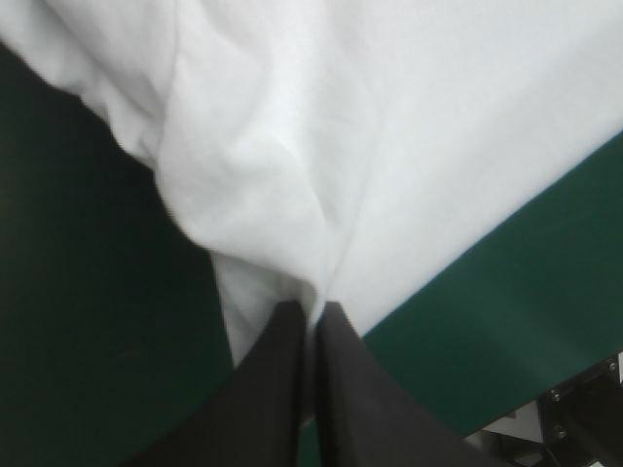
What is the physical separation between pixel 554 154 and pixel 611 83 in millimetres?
34

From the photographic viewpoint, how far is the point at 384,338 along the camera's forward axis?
207 mm

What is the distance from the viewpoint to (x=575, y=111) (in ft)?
0.610

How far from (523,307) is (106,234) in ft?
0.599

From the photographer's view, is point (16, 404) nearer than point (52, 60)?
No

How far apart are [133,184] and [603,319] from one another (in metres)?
0.231

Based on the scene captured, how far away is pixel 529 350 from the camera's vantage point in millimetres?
236

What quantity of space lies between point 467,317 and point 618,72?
0.116 metres

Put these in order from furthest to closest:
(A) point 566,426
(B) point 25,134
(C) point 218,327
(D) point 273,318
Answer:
1. (A) point 566,426
2. (C) point 218,327
3. (B) point 25,134
4. (D) point 273,318

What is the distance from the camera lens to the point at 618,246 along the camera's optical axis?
0.229m

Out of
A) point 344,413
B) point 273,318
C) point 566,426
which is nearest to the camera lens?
point 344,413

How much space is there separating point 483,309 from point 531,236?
0.127 ft

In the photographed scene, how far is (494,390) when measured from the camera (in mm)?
239

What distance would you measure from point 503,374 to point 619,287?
0.071 metres

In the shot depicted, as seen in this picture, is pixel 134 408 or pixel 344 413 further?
pixel 134 408

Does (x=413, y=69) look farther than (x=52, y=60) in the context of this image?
Yes

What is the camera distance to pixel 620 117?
19.2cm

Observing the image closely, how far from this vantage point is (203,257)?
168 mm

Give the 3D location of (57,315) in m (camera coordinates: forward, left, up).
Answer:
(0.160, 0.082, -0.035)

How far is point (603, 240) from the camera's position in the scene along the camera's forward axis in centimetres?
22.5

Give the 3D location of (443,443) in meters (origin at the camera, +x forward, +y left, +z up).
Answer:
(0.063, -0.018, -0.031)

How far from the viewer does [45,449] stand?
6.96 inches

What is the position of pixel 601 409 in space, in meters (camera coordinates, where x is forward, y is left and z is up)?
(0.327, -0.198, -0.135)
